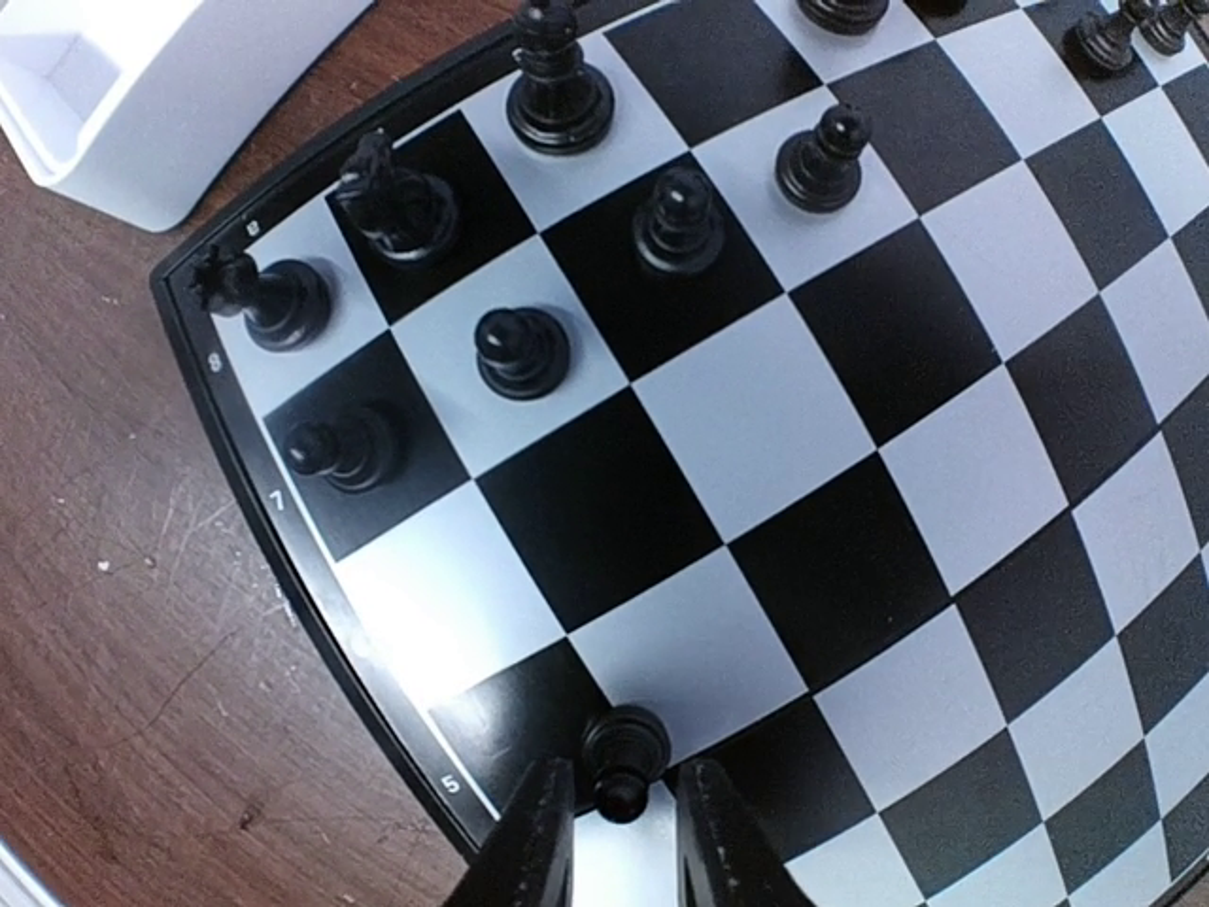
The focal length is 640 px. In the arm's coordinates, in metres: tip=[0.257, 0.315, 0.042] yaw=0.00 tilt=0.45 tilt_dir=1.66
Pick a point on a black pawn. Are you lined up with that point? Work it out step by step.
Black pawn: pixel (624, 747)
Going straight down, the gripper lands at: (624, 791)
Error right in the picture: about -0.001 m
Error up in the picture: about 0.005 m
Picture right, in the arm's axes = (cos(yaw), sin(yaw)) = (cos(0.00), sin(0.00)) = (1.000, 0.000)
Picture up, in the arm's axes = (-sin(yaw), cos(yaw)) = (0.000, 1.000)
Move = error right * picture right + error up * picture up = -0.001 * (1.000, 0.000) + 0.005 * (0.000, 1.000) = (-0.001, 0.005) m
New position = tip + move = (0.257, 0.315) + (-0.001, 0.005) = (0.256, 0.320) m
Distance to move = sqrt((-0.001)^2 + 0.005^2) = 0.005 m
Lined up (within 0.02 m)? 0.005 < 0.02, so yes
